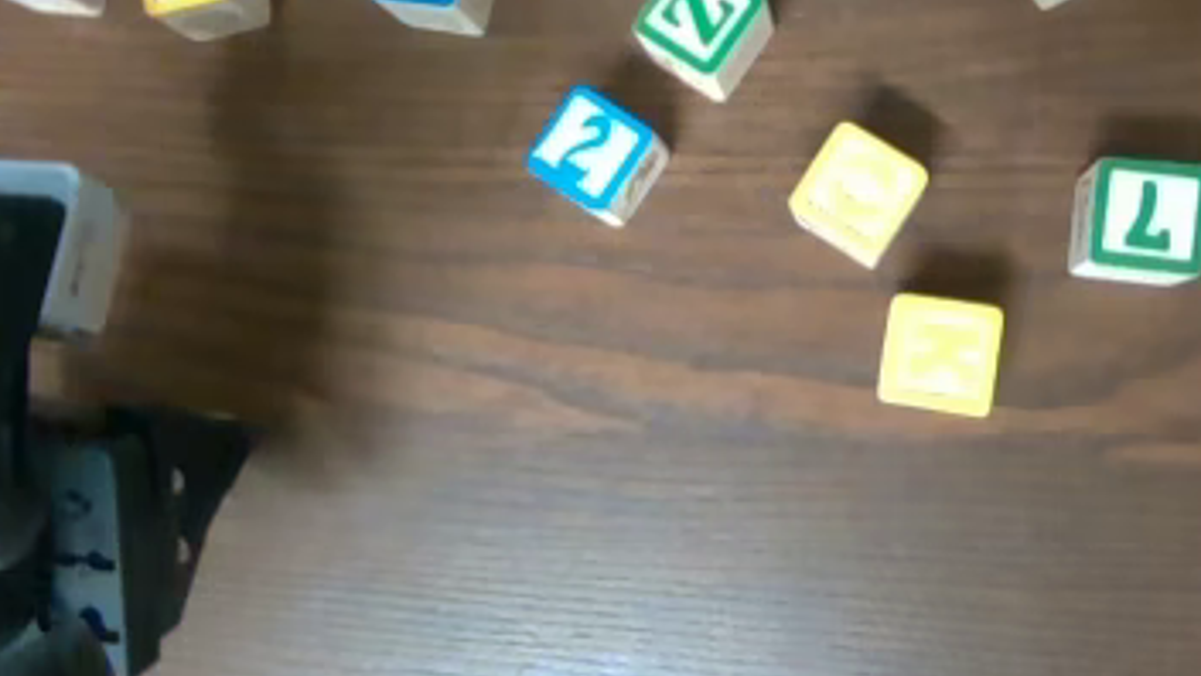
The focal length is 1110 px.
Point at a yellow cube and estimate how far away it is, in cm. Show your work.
Position in the image: (936, 363)
Edge pixels: (884, 346), (999, 364)
Size in pixels = √((999 - 884)² + (364 - 346)²) = 116 px
Real size ≈ 3.1 cm
Depth = focal length × real size / size in pixels = 1110 × 3.1 / 116 = 29.7 cm
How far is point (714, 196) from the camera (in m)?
0.35
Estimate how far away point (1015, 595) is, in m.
0.33
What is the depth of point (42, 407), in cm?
29.4
